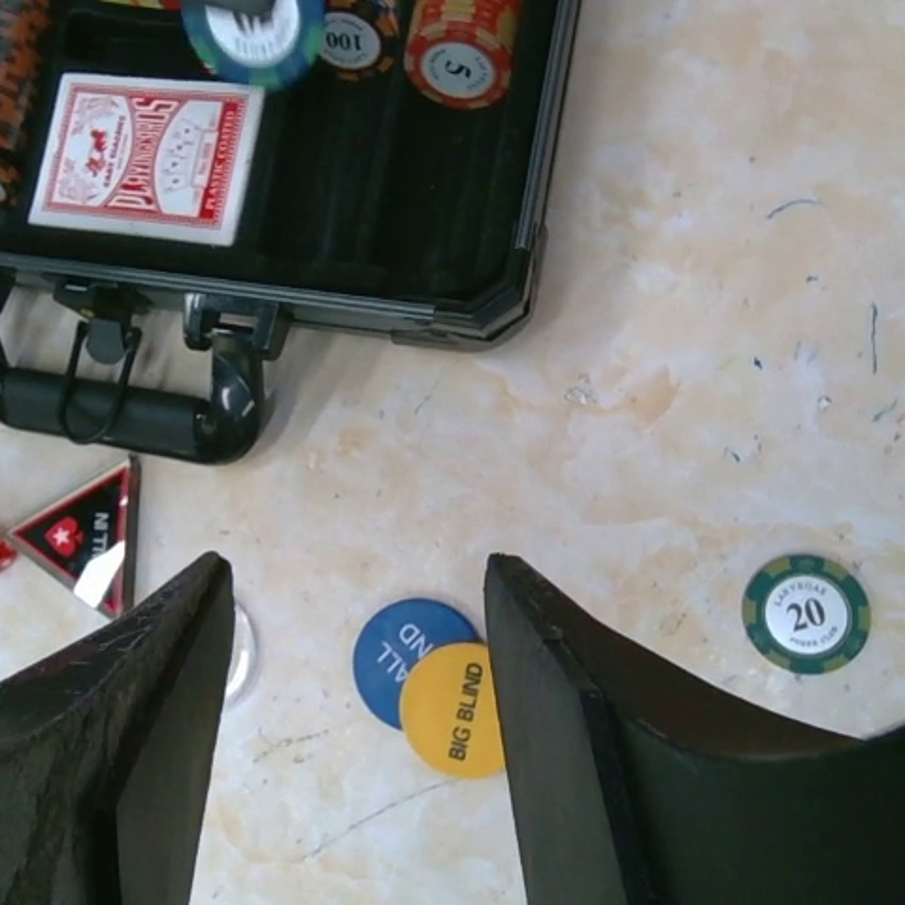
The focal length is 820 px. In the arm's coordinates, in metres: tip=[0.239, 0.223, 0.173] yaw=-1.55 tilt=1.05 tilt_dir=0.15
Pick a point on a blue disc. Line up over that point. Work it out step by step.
Blue disc: at (415, 626)
Going straight down, the gripper lands at: (465, 585)
Error right in the picture: about -0.017 m
Error up in the picture: about -0.015 m
Picture right, in the arm's axes = (cos(yaw), sin(yaw)) = (cos(-1.55), sin(-1.55)) = (0.021, -1.000)
Picture up, in the arm's axes = (-sin(yaw), cos(yaw)) = (1.000, 0.021)
Move = error right * picture right + error up * picture up = -0.017 * (0.021, -1.000) + (-0.015) * (1.000, 0.021) = (-0.015, 0.017) m
Goal = tip + move = (0.239, 0.223) + (-0.015, 0.017) = (0.224, 0.240) m
Distance to move = sqrt((-0.015)^2 + 0.017^2) = 0.023 m
Lined up before the move (within 0.02 m)? 0.023 >= 0.02, so no
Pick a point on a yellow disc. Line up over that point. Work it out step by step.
Yellow disc: at (447, 692)
Going straight down, the gripper lands at: (465, 585)
Error right in the picture: about -0.006 m
Error up in the picture: about -0.038 m
Picture right, in the arm's axes = (cos(yaw), sin(yaw)) = (cos(-1.55), sin(-1.55)) = (0.021, -1.000)
Picture up, in the arm's axes = (-sin(yaw), cos(yaw)) = (1.000, 0.021)
Move = error right * picture right + error up * picture up = -0.006 * (0.021, -1.000) + (-0.038) * (1.000, 0.021) = (-0.038, 0.005) m
Goal = tip + move = (0.239, 0.223) + (-0.038, 0.005) = (0.201, 0.228) m
Distance to move = sqrt((-0.038)^2 + 0.005^2) = 0.038 m
Lined up before the move (within 0.02 m)? 0.038 >= 0.02, so no
